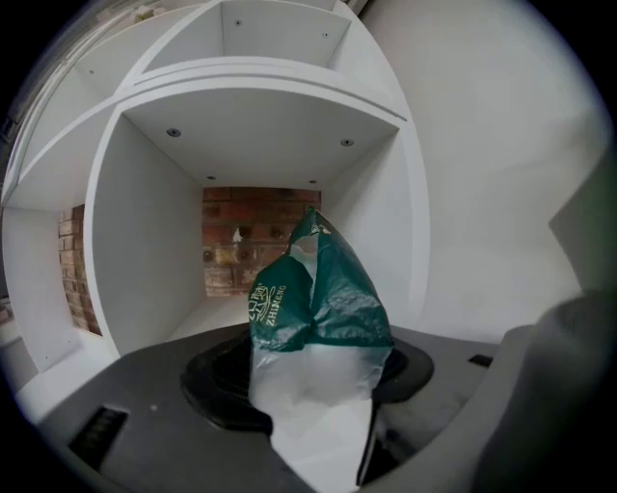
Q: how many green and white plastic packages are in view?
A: just one
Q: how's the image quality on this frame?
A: It's a bit soft, with fisheye distortion and dark corners.
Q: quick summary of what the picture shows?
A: A fisheye wrist view of a gripper holding a green and white plastic package in front of white cubby shelving, with brick visible at the back.
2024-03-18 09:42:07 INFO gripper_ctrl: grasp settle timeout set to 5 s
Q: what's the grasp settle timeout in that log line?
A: 5 s
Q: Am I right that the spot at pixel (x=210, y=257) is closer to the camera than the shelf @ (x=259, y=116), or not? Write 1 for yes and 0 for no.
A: 0
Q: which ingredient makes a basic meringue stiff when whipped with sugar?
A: egg whites
